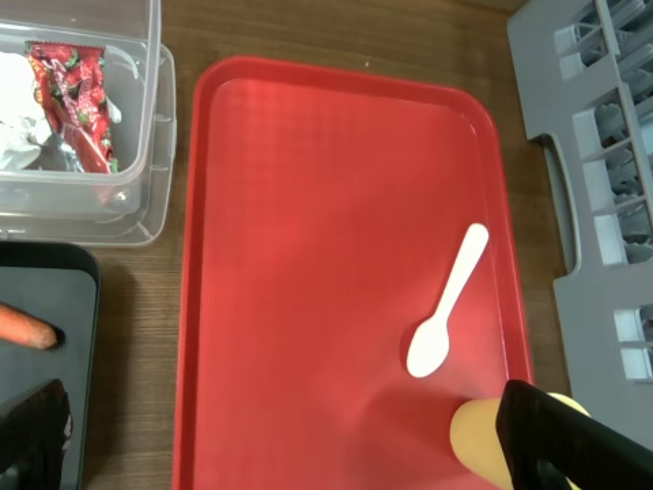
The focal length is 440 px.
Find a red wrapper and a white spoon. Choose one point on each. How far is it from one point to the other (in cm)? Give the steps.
Red wrapper: pixel (67, 66), depth ≈ 33.2 cm
White spoon: pixel (430, 342), depth ≈ 37.5 cm
Offset across the image ≈ 36.2 cm
Depth offset = 37.5 − 33.2 = 4.3 cm
Straight-line distance = √(offset across the image² + depth offset²) = √(36.2² + 4.3²) = 36.5 cm
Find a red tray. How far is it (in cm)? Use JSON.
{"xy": [348, 177], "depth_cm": 40.5}
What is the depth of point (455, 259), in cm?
40.8
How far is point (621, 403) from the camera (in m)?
0.357
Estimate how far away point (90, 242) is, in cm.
33.7
